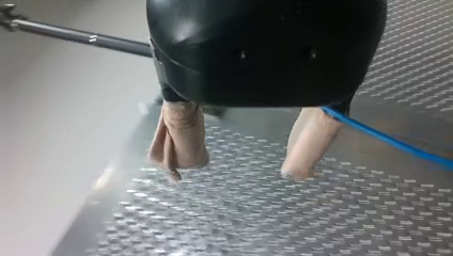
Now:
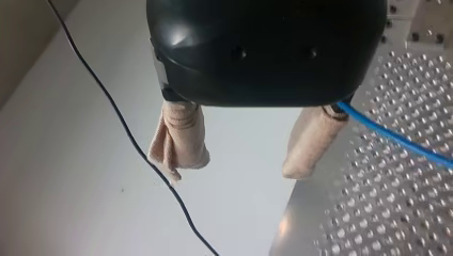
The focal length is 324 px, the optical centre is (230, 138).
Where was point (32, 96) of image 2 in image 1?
out of view
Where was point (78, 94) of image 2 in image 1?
out of view
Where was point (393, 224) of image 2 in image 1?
out of view
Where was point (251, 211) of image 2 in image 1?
out of view
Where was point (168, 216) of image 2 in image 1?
out of view
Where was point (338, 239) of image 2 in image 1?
out of view
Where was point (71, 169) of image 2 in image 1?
out of view
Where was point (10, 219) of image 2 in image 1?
out of view
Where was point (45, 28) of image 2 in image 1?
out of view
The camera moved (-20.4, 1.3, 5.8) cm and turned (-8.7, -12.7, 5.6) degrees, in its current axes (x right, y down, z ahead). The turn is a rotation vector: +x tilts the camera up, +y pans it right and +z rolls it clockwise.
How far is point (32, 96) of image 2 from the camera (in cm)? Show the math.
In image 1: out of view, so can't triangulate
Depth ≈ 200.3 cm
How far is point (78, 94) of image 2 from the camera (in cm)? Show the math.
In image 1: out of view, so can't triangulate
Depth ≈ 184.1 cm
